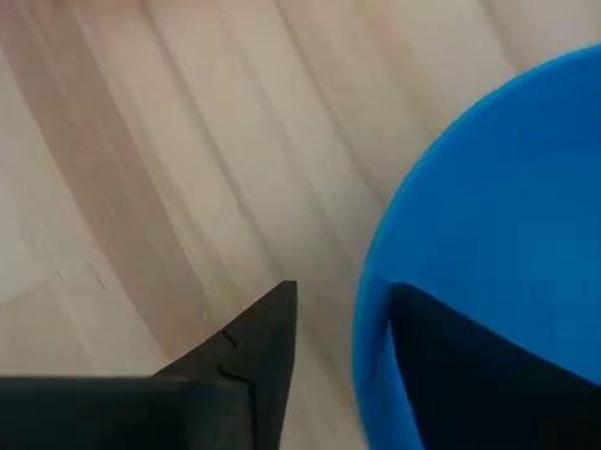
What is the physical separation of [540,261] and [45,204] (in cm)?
16.7

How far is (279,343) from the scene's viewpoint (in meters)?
0.08

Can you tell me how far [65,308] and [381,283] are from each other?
0.384 feet

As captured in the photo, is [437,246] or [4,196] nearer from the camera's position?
[437,246]

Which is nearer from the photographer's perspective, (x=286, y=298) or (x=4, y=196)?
(x=286, y=298)

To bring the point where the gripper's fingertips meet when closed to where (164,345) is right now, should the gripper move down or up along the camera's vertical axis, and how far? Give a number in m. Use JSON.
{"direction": "down", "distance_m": 0.024}

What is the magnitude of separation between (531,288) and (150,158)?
132 mm

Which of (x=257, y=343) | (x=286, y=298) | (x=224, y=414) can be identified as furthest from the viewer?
(x=286, y=298)

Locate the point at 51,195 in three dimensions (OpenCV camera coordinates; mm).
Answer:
(-89, -11, 148)

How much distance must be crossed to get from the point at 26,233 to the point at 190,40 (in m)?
0.09

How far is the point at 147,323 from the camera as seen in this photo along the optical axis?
145 millimetres

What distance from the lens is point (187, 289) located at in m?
0.14

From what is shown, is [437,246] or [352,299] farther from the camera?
[352,299]

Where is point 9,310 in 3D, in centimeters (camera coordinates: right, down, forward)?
(-10.5, 3.1, 14.9)

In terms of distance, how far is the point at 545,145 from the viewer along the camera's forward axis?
0.350 ft

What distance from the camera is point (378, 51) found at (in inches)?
5.49

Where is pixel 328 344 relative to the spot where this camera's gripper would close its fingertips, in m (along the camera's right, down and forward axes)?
(-0.005, 0.022, 0.031)

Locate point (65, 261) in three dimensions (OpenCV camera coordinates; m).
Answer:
(-0.084, 0.013, 0.148)

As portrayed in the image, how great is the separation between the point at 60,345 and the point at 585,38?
0.699ft

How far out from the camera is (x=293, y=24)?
142 mm

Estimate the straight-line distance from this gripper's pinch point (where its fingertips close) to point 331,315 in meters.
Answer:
0.03

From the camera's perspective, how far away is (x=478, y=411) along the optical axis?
0.06 meters

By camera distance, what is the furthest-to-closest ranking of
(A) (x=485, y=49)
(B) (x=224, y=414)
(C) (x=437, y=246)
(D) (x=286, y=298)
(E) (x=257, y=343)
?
(A) (x=485, y=49) > (C) (x=437, y=246) > (D) (x=286, y=298) > (E) (x=257, y=343) > (B) (x=224, y=414)

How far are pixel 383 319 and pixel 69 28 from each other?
148 mm

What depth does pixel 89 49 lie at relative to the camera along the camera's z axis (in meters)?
0.15

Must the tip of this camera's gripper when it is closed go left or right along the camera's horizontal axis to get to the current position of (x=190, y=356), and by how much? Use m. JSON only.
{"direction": "left", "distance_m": 0.032}

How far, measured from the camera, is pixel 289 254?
5.56 inches
